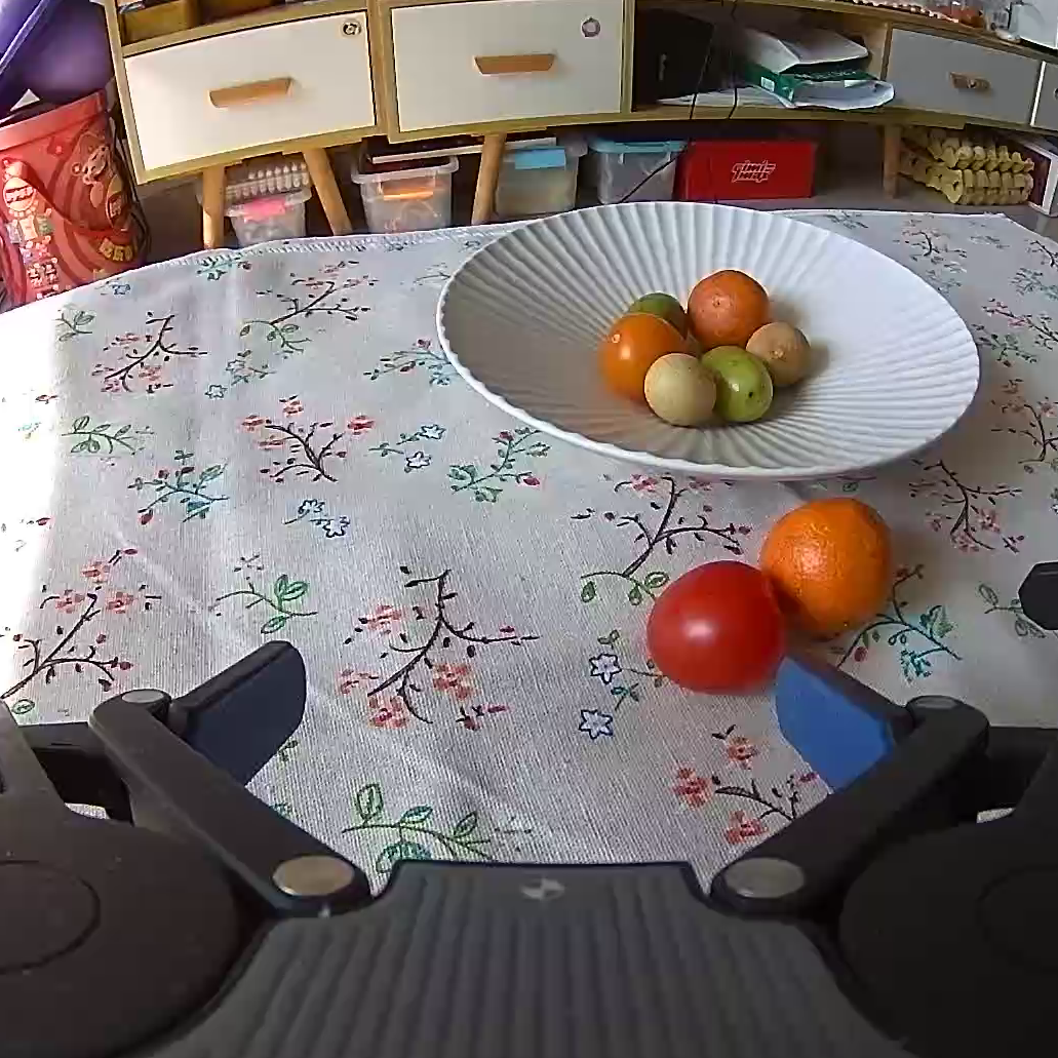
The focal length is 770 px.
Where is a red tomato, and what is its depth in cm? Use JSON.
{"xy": [715, 635], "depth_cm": 18.7}
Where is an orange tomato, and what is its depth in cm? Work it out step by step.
Pixel: (635, 339)
Edges: (610, 387), (663, 319)
Span in pixels = sqrt((663 - 610)^2 + (387 - 319)^2) = 86 px
True span: about 3.2 cm
Depth = focal length * true span / span in pixels = 770 * 3.2 / 86 = 28.7 cm
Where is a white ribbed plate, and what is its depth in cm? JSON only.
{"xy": [526, 311], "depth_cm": 30.8}
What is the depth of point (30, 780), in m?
0.065
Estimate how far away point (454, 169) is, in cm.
116.4
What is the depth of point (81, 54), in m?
0.838
